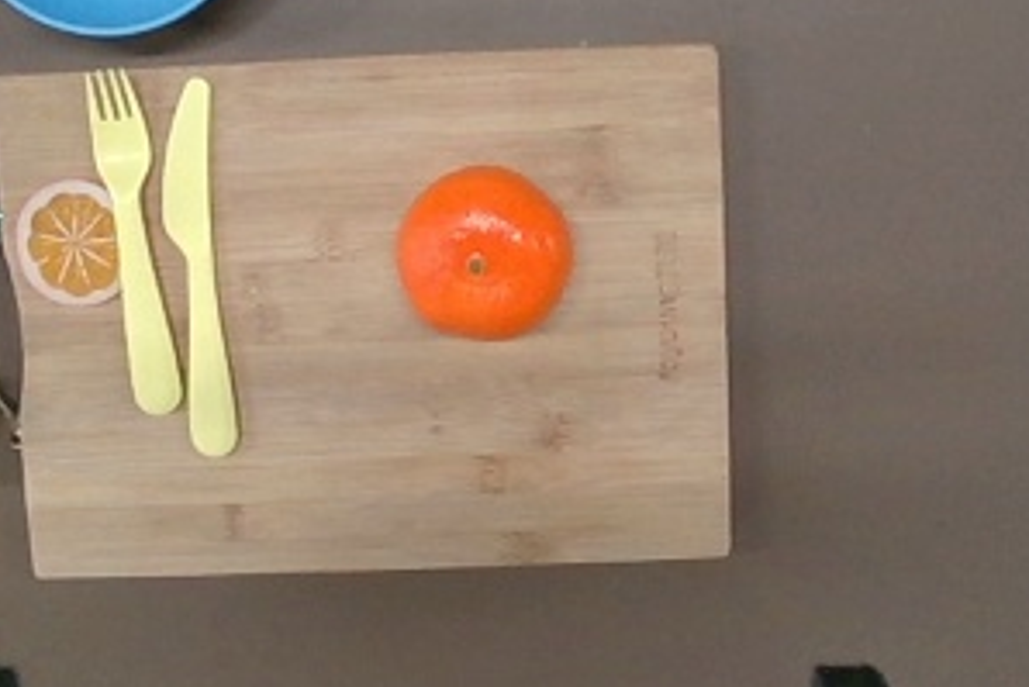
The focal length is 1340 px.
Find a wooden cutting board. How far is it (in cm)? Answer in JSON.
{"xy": [405, 443], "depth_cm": 61.6}
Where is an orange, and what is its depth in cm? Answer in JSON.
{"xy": [481, 246], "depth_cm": 55.3}
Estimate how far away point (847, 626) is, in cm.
63.6
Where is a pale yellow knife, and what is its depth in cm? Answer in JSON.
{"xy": [212, 419], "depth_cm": 61.4}
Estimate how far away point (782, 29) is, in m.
0.606
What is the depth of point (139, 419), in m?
0.618
